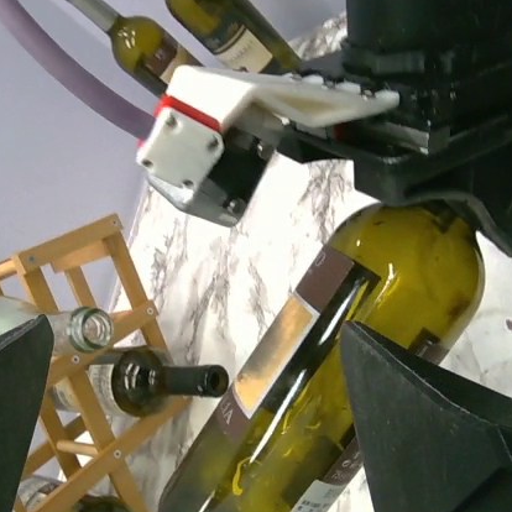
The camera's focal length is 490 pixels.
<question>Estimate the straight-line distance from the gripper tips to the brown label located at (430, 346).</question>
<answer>121mm.</answer>
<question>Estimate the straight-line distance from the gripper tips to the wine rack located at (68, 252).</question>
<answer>361mm.</answer>
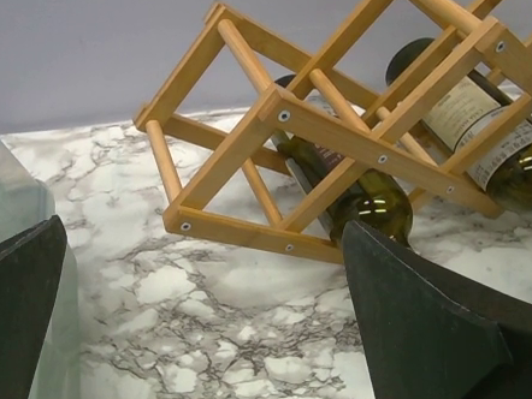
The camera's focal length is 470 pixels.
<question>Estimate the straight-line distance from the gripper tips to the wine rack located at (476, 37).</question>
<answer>245mm.</answer>
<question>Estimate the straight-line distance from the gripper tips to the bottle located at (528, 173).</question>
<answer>348mm.</answer>
